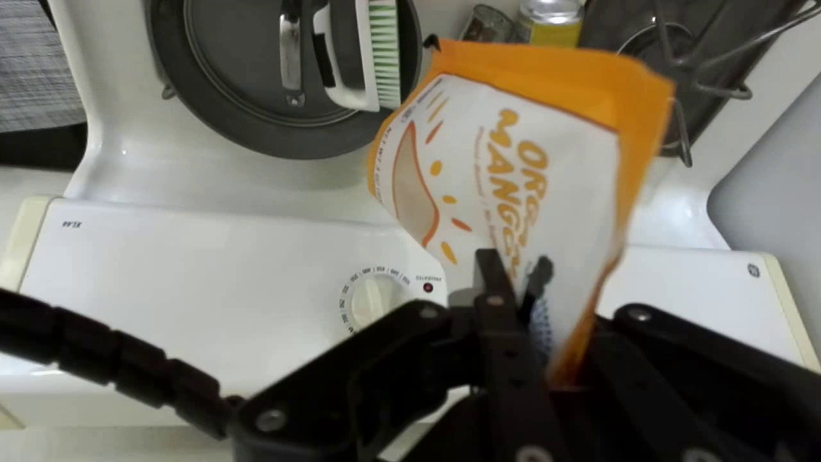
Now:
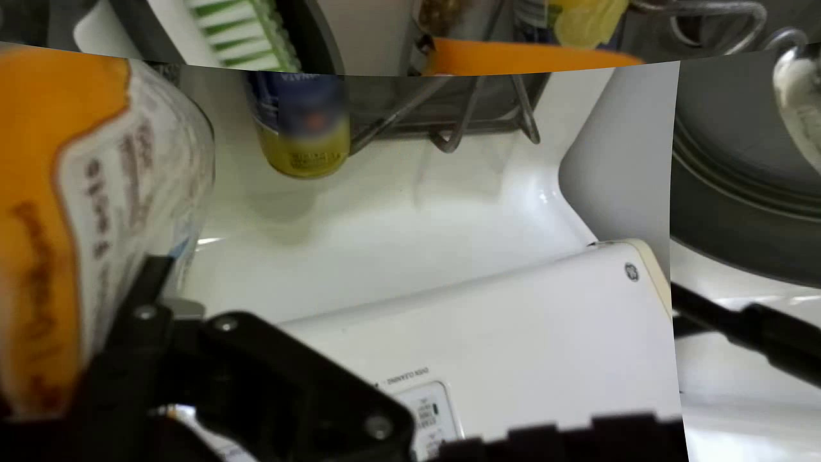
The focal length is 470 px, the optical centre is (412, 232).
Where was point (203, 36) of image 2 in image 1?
[368, 29]
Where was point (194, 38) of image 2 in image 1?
[364, 29]
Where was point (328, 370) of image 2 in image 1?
on the gripper
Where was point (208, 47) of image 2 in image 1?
[369, 34]
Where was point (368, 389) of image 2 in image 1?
on the gripper
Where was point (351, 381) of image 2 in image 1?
on the gripper
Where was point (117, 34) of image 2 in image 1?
[327, 20]
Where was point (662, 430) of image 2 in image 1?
on the gripper
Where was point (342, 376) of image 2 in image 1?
on the gripper
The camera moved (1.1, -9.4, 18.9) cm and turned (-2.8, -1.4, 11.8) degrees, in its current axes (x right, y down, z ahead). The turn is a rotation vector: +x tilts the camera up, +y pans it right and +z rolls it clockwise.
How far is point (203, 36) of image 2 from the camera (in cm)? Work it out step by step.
Same point in image 1: (368, 29)
Lens distortion: small
Without the rotation = (368, 29) rotated by (2.8, 1.4, -11.8) degrees = (335, 14)
Disparity in x = 335 − 203 = 132 px
Pixels from centre = 335 − 412 = -77 px
Depth = (focal length × move right − pixels from centre × move ahead) ÷ disparity = (470 × 1.1 − (-77) × 18.9) ÷ 132 = (517 − (-1455.3)) ÷ 132 = 1972.3 ÷ 132 = 14.9 cm
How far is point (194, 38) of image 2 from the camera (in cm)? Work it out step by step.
Same point in image 1: (364, 29)
Lens distortion: small
Without the rotation = (364, 29) rotated by (2.8, 1.4, -11.8) degrees = (331, 15)
Disparity in x = 331 − 194 = 137 px
Pixels from centre = 331 − 412 = -81 px
Depth = (focal length × move right − pixels from centre × move ahead) ÷ disparity = (470 × 1.1 − (-81) × 18.9) ÷ 137 = (517 − (-1530.9)) ÷ 137 = 2047.9 ÷ 137 = 14.9 cm
